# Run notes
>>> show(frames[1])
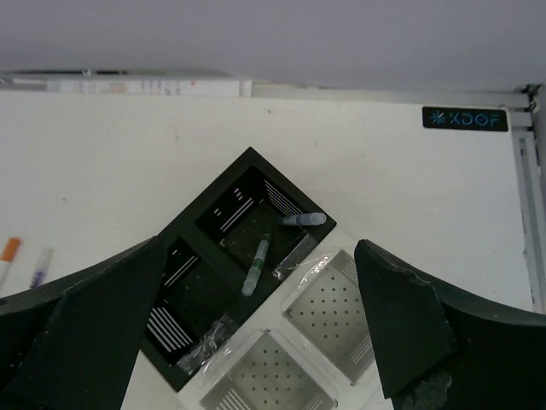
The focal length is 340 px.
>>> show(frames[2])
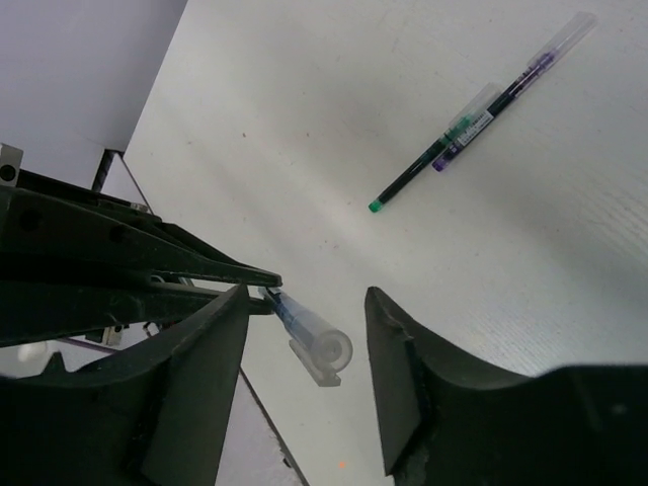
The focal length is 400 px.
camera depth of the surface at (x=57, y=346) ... 67.3 cm
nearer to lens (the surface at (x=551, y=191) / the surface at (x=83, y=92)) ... The surface at (x=551, y=191)
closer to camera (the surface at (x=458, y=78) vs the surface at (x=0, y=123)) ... The surface at (x=458, y=78)
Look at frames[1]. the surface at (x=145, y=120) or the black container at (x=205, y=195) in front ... The black container at (x=205, y=195)
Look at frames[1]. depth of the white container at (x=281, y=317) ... 26.7 cm
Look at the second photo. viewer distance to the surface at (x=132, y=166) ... 67.2 cm
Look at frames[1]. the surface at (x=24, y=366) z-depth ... 6.7 cm
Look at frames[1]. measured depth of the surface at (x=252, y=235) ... 39.5 cm
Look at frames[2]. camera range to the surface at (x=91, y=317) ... 16.2 cm
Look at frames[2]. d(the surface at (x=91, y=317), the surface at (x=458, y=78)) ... 31.0 cm
